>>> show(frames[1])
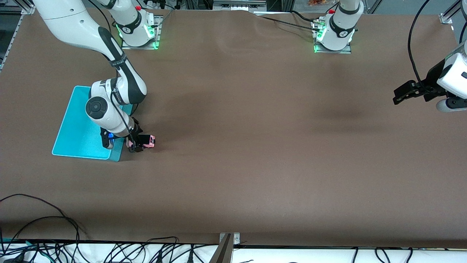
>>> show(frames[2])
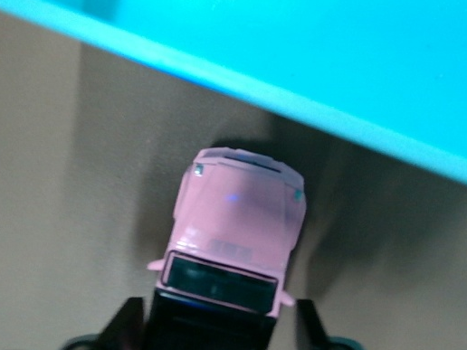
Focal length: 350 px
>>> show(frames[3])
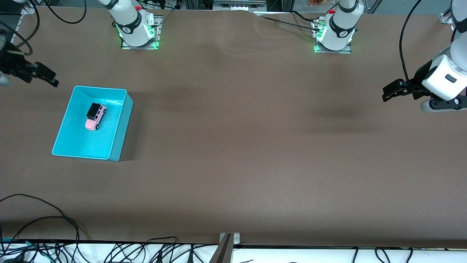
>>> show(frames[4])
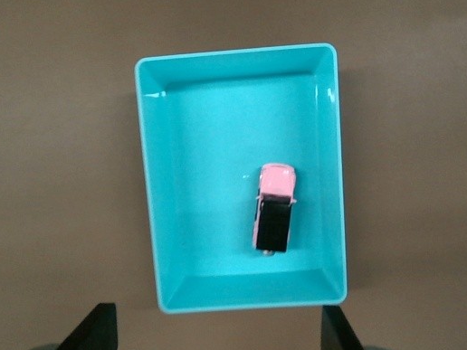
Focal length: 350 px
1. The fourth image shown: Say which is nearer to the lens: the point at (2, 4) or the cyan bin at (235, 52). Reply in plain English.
Should be the cyan bin at (235, 52).
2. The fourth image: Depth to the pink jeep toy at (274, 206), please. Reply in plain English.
Maybe 47.7 centimeters.
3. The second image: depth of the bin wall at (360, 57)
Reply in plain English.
About 15.4 centimeters.
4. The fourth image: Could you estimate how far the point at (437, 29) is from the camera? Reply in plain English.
Maybe 50.0 centimeters.
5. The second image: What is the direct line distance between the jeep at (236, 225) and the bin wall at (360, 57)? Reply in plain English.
It comes to 9.3 centimeters.
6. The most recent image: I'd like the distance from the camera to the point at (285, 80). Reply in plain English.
Approximately 51.9 centimeters.
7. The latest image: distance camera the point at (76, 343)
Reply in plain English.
The point at (76, 343) sits about 11.7 centimeters away.
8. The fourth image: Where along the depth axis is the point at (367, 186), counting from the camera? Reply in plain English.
It's roughly 52.1 centimeters from the lens.
